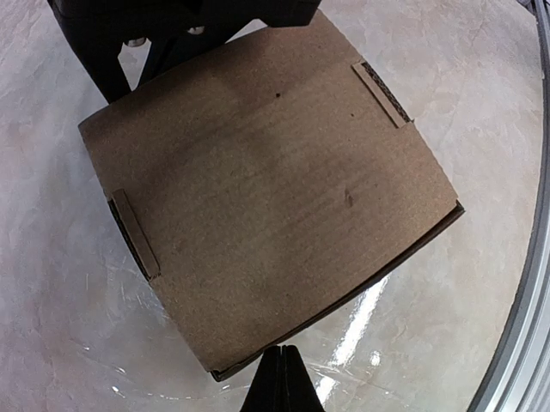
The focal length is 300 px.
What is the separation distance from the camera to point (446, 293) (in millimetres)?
158

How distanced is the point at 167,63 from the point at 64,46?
6.01 inches

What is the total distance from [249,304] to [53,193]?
0.145 m

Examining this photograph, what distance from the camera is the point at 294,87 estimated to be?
0.331 feet

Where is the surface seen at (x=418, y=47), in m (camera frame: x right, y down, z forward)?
(0.106, -0.118, 0.187)

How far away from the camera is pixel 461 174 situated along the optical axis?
17.2 centimetres

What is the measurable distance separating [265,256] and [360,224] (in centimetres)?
3.2

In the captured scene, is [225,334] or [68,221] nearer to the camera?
[225,334]

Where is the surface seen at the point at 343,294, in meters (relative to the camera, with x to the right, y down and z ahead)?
(0.022, 0.029, 0.095)

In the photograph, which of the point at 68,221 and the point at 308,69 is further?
the point at 68,221

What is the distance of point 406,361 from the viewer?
0.492 feet

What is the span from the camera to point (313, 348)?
14.8cm

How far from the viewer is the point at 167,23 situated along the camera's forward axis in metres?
0.061

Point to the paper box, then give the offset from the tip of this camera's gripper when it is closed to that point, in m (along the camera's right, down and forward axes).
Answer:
(265, 197), offset (-0.004, -0.053, 0.002)

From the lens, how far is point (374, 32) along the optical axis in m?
0.186

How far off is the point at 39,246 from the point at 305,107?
17.0 centimetres

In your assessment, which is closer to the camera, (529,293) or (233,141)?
(233,141)

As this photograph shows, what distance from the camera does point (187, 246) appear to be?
0.304ft
